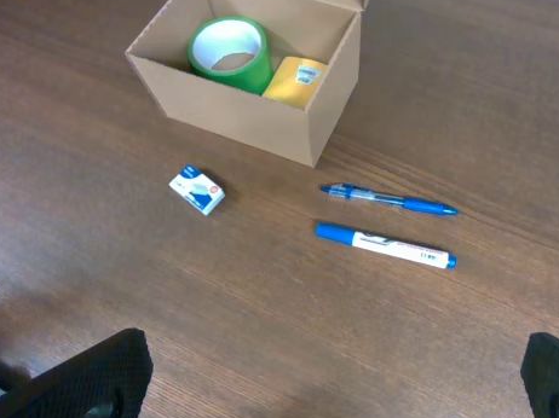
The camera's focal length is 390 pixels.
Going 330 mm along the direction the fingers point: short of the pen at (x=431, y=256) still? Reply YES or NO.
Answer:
NO.
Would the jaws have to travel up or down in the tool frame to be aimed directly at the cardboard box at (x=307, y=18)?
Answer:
Up.
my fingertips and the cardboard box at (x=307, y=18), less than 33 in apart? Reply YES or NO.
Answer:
YES.
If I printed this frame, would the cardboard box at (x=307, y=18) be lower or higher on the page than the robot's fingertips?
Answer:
Higher.
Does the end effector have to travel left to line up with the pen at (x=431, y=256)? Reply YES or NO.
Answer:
NO.
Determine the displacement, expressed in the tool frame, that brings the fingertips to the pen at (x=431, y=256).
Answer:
88 mm to the right; 131 mm down; 253 mm forward.
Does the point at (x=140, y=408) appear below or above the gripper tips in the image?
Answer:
Below.
